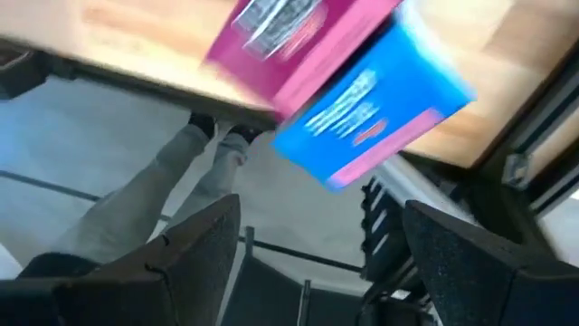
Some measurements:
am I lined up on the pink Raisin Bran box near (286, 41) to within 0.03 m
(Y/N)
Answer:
N.
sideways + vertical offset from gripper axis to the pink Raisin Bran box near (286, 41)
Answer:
Left: 1.4 cm; up: 6.0 cm.
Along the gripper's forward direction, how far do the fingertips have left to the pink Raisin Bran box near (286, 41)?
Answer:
1.5 cm.
